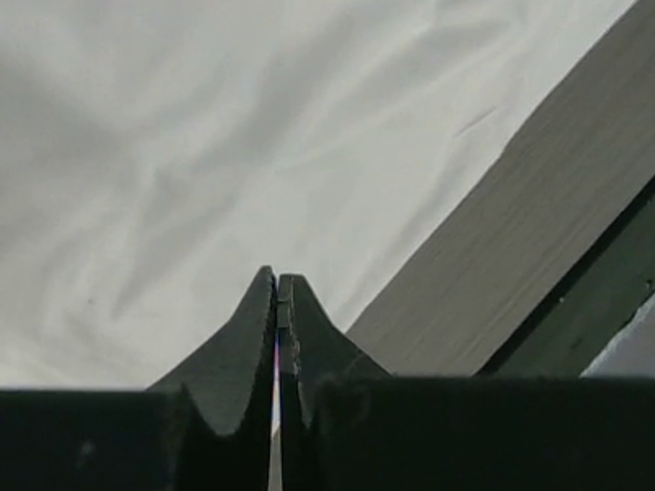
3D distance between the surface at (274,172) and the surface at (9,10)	10.3 centimetres
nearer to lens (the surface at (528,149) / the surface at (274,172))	the surface at (274,172)
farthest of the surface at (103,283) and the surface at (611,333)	the surface at (611,333)
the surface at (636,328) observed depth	53.6 centimetres
